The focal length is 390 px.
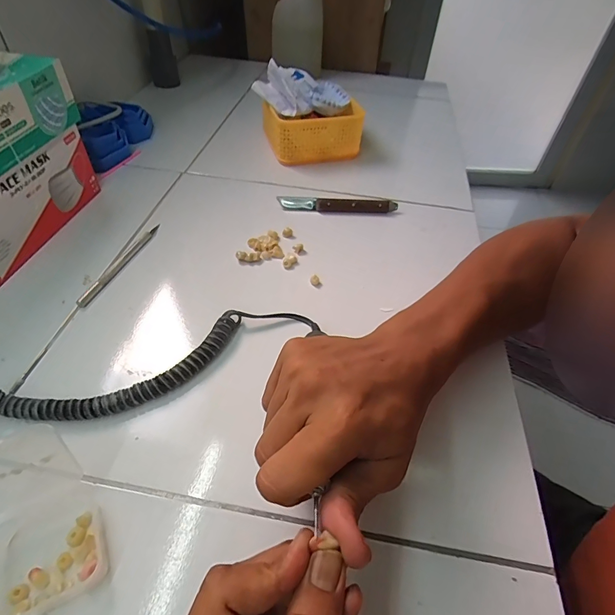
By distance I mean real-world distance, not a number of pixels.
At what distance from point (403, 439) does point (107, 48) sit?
76.3 cm

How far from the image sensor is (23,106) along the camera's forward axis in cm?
35.7

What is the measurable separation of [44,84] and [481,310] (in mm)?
452

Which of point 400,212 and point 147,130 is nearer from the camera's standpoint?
point 400,212

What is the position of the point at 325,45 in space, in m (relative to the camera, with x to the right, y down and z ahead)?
(0.039, -0.555, 0.819)

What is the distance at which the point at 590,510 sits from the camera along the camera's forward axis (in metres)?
0.46

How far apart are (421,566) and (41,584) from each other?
0.739 feet

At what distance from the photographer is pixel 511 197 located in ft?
6.25

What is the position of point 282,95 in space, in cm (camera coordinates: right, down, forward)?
(-3.6, -30.3, 55.2)

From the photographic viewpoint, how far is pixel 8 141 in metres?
0.35

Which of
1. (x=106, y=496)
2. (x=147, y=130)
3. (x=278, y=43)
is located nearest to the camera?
(x=106, y=496)

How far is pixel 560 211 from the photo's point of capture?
1978 millimetres

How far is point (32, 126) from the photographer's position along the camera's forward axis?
37.3 centimetres

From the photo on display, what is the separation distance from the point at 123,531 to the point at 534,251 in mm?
380

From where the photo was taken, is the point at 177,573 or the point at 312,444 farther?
the point at 177,573

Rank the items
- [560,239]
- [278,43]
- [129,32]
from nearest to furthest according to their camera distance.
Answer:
[560,239] → [129,32] → [278,43]

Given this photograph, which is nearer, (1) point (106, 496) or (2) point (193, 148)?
(1) point (106, 496)

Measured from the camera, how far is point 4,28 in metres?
0.55

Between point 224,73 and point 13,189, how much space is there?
591mm

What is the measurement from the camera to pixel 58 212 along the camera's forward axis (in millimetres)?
427

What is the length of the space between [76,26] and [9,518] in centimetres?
69.9

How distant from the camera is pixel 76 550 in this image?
0.769 ft

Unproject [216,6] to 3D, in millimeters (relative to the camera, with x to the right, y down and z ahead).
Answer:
(-176, -581, 746)
